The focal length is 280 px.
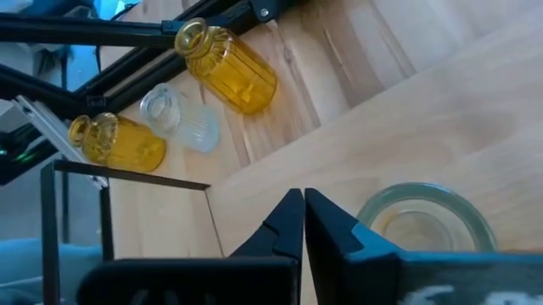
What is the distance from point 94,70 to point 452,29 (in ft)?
1.738

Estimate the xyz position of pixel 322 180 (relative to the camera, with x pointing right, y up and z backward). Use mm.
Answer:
(37, -22, -222)

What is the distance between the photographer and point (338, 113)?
27.7 centimetres

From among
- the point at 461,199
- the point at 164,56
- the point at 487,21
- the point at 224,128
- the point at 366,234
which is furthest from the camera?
the point at 164,56

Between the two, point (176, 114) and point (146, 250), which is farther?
point (146, 250)

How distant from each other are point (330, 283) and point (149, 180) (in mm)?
179

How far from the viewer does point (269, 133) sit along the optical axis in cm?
30.6

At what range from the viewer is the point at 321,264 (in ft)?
0.248

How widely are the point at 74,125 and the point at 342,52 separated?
301 mm

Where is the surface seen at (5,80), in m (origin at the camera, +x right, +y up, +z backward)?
(-0.318, 0.084, -0.321)

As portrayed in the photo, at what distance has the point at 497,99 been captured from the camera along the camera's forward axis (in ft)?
0.606

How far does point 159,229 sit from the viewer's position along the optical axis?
34.0cm

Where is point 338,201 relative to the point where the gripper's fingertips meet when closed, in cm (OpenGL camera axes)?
(3.8, -1.9, -10.4)

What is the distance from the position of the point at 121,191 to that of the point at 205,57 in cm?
25.1

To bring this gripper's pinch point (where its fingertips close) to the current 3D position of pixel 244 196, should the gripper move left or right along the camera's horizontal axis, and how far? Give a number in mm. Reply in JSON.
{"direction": "left", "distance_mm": 39}

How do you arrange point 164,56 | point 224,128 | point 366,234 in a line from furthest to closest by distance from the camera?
point 164,56
point 224,128
point 366,234

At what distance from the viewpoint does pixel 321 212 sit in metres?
0.081

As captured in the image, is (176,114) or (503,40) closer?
(503,40)

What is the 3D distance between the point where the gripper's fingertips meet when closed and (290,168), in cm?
12.7

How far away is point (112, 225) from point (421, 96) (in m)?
0.401

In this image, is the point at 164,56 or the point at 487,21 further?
the point at 164,56

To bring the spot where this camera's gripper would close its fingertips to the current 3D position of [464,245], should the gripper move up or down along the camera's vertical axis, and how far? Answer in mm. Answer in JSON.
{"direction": "down", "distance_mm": 40}

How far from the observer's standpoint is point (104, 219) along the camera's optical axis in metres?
0.383

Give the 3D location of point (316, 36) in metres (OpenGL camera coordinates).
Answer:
(0.045, 0.131, -0.309)

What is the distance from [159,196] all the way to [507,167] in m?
0.349

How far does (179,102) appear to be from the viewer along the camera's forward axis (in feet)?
0.936

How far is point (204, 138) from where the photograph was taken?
319 mm
